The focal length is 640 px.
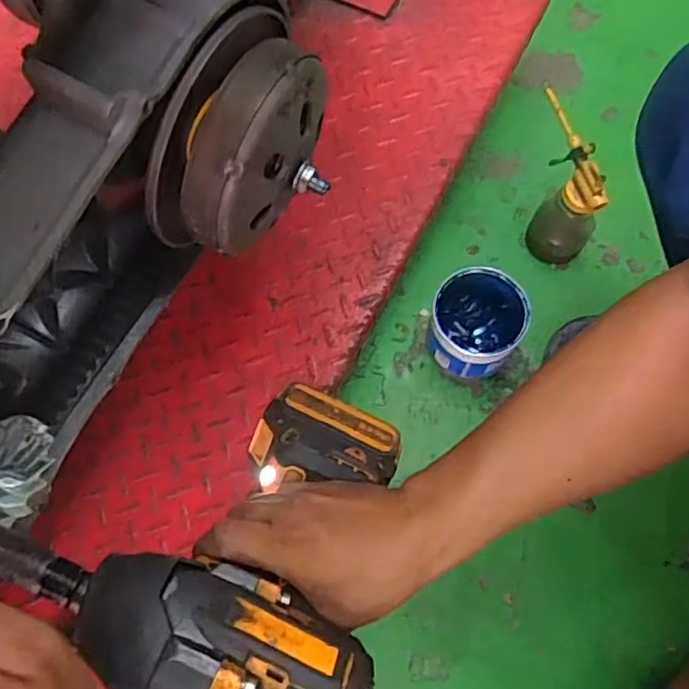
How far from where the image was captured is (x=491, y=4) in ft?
2.361

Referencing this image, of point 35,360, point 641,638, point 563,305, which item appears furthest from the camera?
point 563,305

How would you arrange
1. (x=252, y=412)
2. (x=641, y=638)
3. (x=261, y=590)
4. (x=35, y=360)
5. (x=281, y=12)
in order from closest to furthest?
(x=261, y=590) → (x=281, y=12) → (x=35, y=360) → (x=252, y=412) → (x=641, y=638)

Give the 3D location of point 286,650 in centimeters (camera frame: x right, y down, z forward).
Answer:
(-3.0, 15.5, 32.2)

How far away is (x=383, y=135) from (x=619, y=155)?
337 mm

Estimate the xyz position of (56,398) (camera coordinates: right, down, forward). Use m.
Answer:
(-0.194, 0.036, 0.430)

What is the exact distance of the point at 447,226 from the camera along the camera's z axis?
2.621 ft

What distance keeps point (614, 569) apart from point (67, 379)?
577 mm

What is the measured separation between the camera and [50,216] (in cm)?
30.1

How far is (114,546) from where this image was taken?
0.555 metres

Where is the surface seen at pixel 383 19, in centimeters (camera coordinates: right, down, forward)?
(4.4, -37.0, 72.5)

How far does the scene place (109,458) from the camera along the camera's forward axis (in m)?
0.582

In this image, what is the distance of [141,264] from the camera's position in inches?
18.50

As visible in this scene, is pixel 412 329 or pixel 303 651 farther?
pixel 412 329

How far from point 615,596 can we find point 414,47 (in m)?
0.627

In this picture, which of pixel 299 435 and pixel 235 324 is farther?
pixel 235 324

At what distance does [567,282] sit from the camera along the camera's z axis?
781 mm

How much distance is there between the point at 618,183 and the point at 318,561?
65.6 cm

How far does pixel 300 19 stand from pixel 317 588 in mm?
611

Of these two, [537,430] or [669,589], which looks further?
[669,589]

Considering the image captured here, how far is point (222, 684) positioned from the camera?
0.303 m

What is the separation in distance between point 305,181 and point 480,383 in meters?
0.411

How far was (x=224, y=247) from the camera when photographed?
0.394 meters
